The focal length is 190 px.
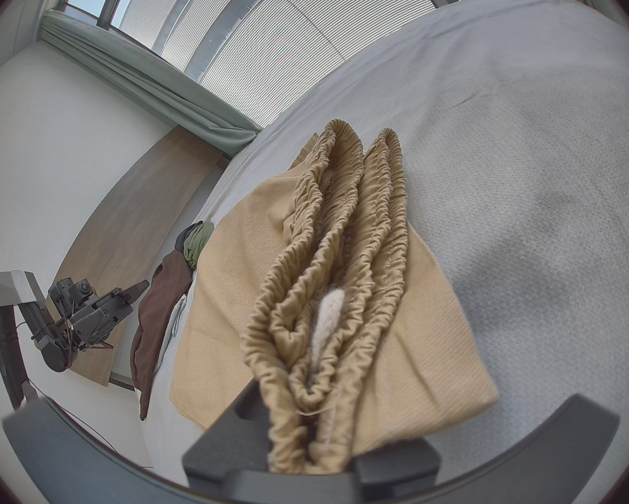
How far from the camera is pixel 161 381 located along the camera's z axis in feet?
0.823

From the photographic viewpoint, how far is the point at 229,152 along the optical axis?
113.6 centimetres

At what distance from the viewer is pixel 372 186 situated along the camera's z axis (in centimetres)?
12.0

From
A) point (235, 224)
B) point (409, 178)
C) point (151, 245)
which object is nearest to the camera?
point (409, 178)

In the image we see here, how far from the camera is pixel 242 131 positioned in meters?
1.022

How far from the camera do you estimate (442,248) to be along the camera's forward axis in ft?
0.249

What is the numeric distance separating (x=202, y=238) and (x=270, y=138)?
0.367 meters

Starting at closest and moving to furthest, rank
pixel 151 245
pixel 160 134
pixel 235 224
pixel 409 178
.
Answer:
pixel 409 178 → pixel 235 224 → pixel 151 245 → pixel 160 134

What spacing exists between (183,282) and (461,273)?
1.538 feet

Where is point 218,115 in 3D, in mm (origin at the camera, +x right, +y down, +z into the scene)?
(-586, -837, 949)

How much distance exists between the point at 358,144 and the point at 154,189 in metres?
1.154

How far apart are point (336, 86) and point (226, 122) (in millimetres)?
936

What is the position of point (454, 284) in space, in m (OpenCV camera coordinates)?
(0.055, 0.013, 0.066)

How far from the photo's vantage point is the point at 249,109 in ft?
3.248

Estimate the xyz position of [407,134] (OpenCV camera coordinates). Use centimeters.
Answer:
(7.2, -8.8, 12.4)

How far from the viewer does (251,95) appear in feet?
2.994

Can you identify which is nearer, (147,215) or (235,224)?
(235,224)

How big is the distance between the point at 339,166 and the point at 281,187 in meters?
0.070

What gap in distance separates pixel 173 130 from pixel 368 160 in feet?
4.756

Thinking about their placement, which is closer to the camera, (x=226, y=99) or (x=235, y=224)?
(x=235, y=224)

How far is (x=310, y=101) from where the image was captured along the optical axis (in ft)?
1.611

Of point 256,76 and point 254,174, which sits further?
point 256,76

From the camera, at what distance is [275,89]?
88.8 centimetres
